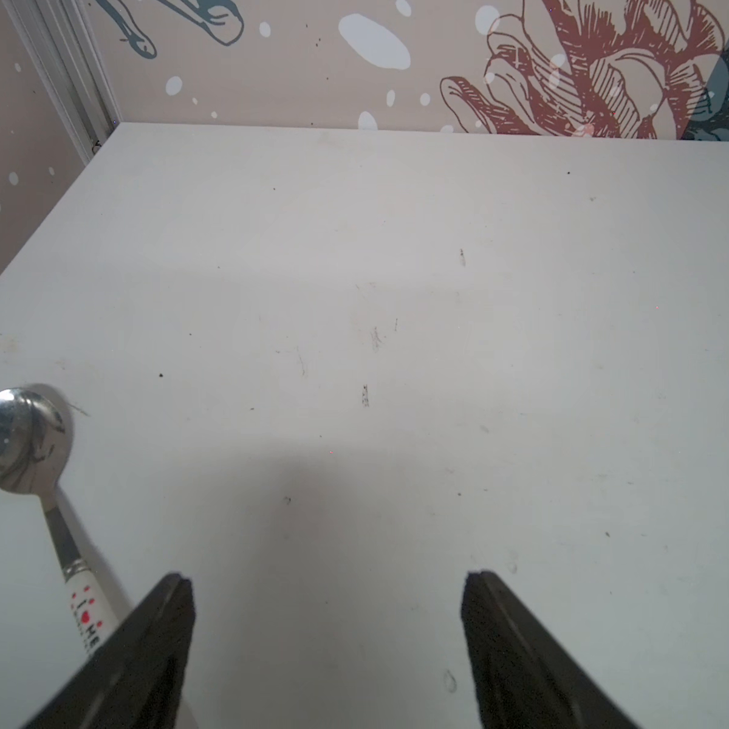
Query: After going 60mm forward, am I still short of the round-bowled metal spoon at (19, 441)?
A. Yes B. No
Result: A. Yes
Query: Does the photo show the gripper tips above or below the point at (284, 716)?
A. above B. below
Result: A. above
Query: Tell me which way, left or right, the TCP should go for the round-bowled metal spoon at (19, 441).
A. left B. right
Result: A. left
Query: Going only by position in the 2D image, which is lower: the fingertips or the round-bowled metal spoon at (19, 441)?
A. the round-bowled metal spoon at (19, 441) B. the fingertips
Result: B. the fingertips
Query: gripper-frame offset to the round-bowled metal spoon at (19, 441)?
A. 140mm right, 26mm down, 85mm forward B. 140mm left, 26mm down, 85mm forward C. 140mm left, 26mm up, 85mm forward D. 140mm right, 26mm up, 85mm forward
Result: B. 140mm left, 26mm down, 85mm forward
